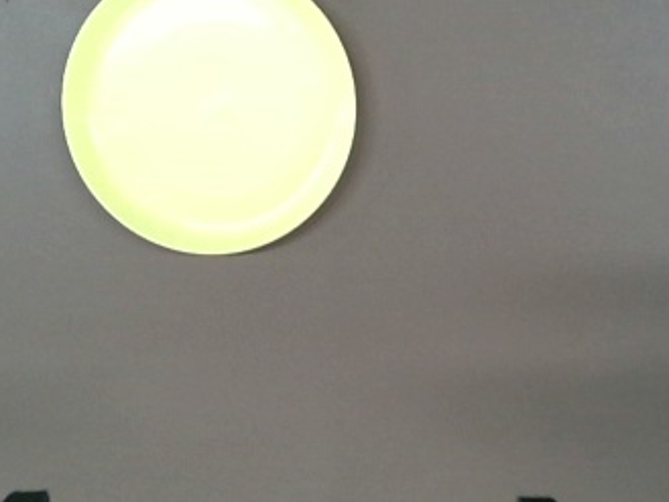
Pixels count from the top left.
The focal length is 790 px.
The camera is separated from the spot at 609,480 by 0.533 m.
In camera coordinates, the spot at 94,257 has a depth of 0.524 m.
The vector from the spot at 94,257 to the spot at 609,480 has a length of 0.377 m.
